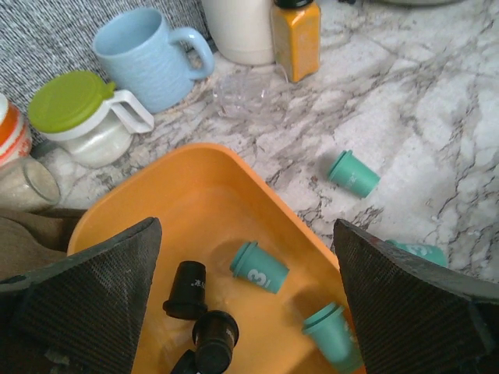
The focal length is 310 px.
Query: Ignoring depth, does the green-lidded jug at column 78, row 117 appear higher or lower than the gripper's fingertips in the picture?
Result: In the picture, the green-lidded jug at column 78, row 117 appears higher than the gripper's fingertips.
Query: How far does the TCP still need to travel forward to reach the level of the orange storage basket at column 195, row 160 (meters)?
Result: About 0.12 m.
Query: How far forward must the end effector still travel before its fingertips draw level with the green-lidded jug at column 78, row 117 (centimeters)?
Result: Estimated 17 cm.
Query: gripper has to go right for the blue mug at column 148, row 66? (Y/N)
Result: N
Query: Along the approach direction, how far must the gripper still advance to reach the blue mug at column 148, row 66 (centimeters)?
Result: 24 cm more.
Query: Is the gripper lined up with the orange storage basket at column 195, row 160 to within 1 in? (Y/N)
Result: N
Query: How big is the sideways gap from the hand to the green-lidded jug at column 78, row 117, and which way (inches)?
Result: That's 6 in left.
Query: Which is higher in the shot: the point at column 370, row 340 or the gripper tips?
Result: In the shot, the gripper tips appear higher than the point at column 370, row 340.
